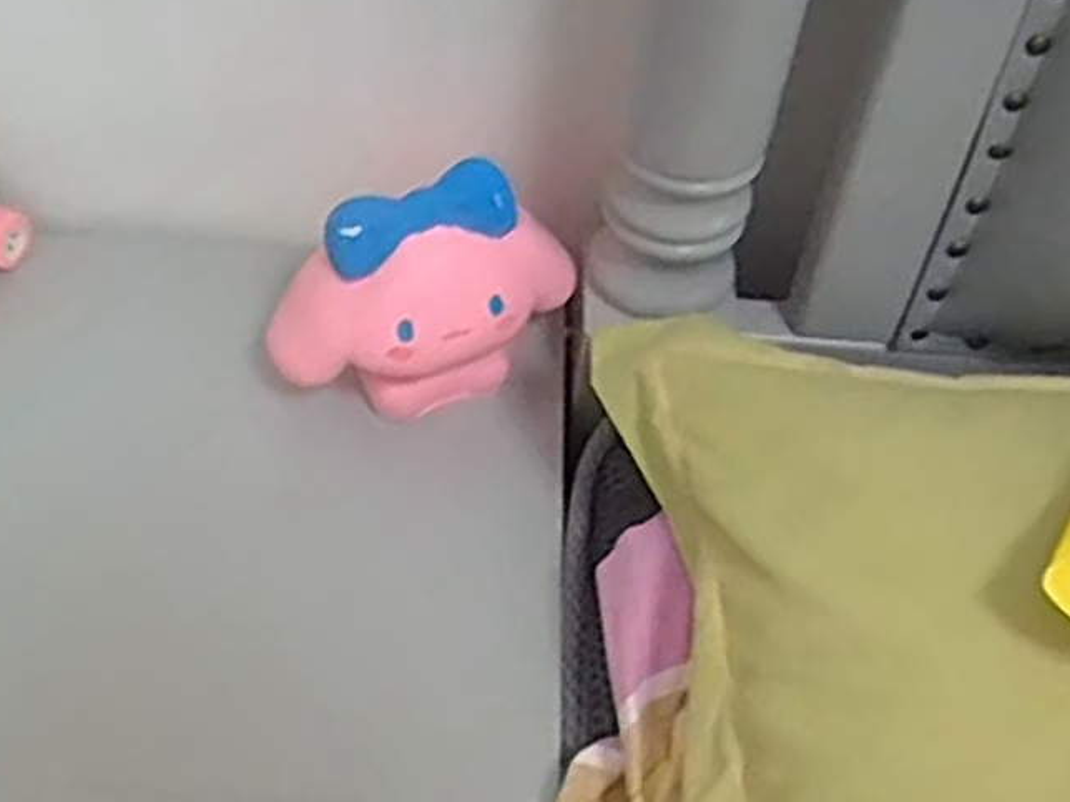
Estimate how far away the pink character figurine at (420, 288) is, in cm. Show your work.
Edges: (485, 157), (301, 386)
True size ~ 16.0 cm
Size in pixels = sqrt((485 - 301)**2 + (386 - 157)**2) = 294 px
Focal length ~ 1290 px
Distance = focal length * true size / size in pixels = 1290 * 16.0 / 294 = 70.2 cm
